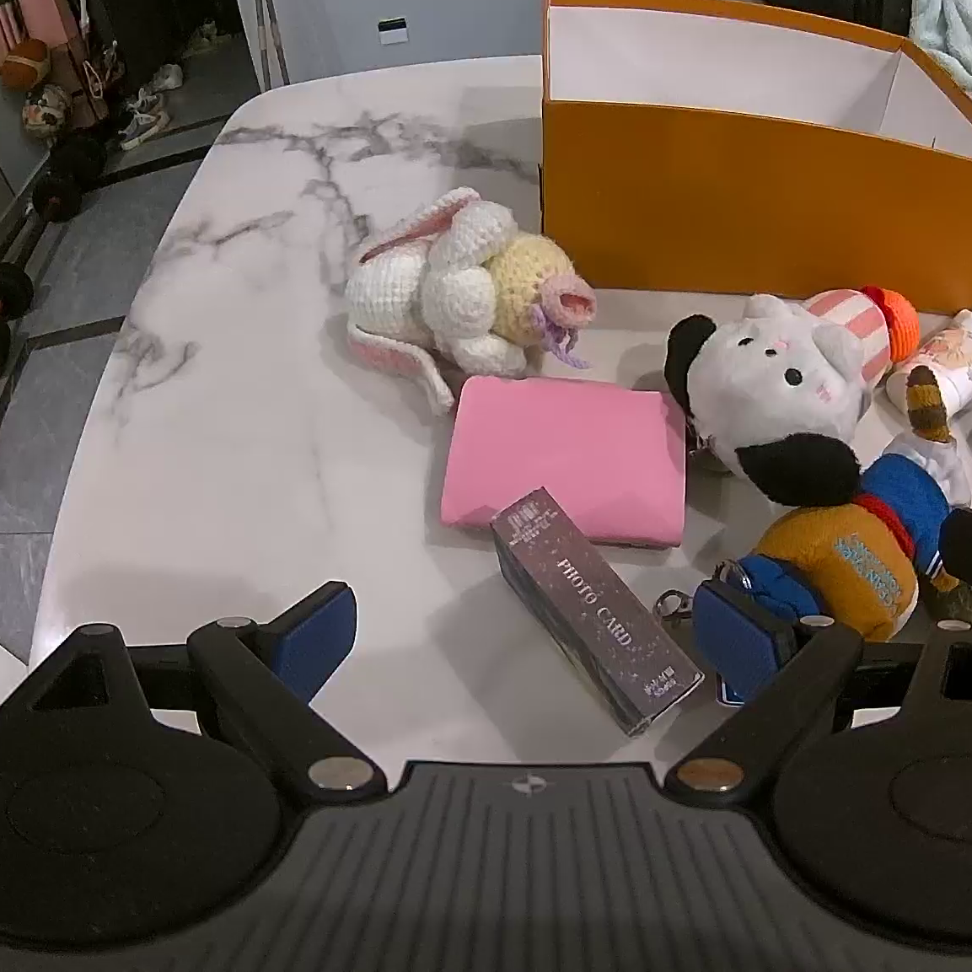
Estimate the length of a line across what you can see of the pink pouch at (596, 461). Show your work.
Real size ≈ 9.9 cm
Endpoints: (450, 445), (685, 471)
Apparent size = √((685 − 450)² + (471 − 445)²) = 236 px
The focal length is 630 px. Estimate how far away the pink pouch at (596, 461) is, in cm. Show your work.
Depth = focal length × real size ÷ apparent size = 630 × 9.9 ÷ 236 = 26.4 cm
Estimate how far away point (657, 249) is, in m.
0.31
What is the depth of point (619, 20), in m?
0.38
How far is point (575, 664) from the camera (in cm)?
22.9
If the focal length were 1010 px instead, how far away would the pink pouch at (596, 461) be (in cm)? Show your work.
Depth = focal length × real size ÷ apparent size = 1010 × 9.9 ÷ 236 = 42.4 cm
